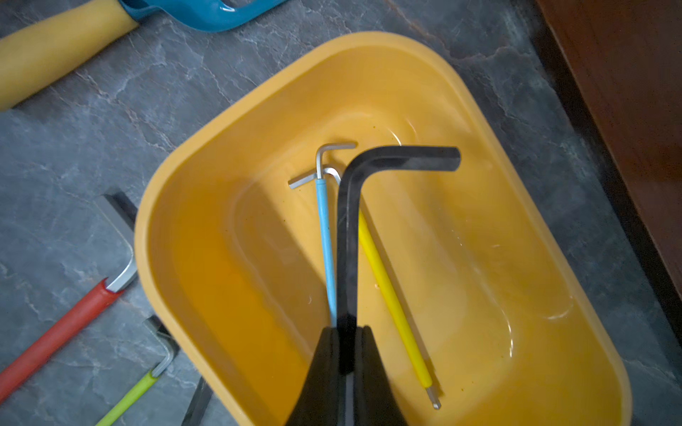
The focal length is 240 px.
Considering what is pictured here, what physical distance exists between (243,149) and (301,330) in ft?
0.400

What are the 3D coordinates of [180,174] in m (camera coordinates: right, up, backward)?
(-0.068, 0.013, -0.101)

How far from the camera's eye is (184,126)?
162 mm

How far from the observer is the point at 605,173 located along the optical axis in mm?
177

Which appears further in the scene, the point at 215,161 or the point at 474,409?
the point at 474,409

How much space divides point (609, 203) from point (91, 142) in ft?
1.237

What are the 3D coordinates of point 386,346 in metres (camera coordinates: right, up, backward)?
(0.033, -0.095, -0.176)

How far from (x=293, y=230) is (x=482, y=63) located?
176 mm

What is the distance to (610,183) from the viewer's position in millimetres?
178

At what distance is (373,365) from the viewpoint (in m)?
0.074

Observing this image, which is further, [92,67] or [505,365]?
[505,365]

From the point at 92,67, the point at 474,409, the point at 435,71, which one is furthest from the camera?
the point at 474,409

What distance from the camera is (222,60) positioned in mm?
161

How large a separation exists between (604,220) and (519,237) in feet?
0.416

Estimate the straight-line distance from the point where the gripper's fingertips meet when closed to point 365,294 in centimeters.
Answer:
8.0

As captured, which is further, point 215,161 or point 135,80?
point 135,80

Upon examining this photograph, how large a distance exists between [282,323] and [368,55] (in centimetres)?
16.2

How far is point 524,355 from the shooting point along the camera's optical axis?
0.172 meters

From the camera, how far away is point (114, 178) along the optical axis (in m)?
0.161

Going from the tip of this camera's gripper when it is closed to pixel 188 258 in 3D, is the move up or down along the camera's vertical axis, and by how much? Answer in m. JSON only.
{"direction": "up", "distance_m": 0.027}

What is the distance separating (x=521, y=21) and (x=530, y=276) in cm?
16.7

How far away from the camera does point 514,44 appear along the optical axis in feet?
0.570

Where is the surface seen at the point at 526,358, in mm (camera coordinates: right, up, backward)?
(132, -100, -170)

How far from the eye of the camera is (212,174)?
125 millimetres

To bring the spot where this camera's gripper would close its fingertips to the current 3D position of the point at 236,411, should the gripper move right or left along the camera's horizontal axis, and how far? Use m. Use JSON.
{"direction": "left", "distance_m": 0.048}

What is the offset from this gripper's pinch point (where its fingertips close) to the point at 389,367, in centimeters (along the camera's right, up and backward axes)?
(3.5, -6.0, -8.2)

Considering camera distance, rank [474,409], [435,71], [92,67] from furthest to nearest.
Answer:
1. [474,409]
2. [92,67]
3. [435,71]
